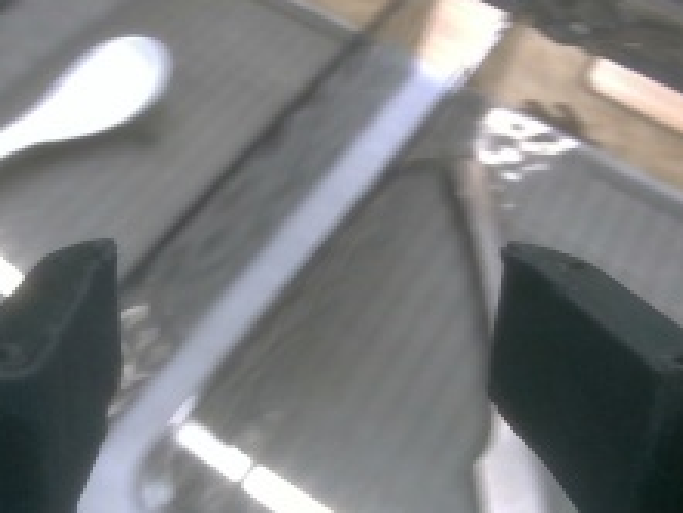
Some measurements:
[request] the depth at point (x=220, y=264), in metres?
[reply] Approximately 0.24 m.
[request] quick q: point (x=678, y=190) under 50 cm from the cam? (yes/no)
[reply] Yes.
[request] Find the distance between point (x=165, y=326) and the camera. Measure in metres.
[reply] The camera is 0.22 m from point (x=165, y=326).
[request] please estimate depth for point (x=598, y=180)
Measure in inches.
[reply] 13 in from the camera.
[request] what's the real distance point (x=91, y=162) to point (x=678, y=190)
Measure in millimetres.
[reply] Best guess: 266 mm.
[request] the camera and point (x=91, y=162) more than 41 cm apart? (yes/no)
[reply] No.
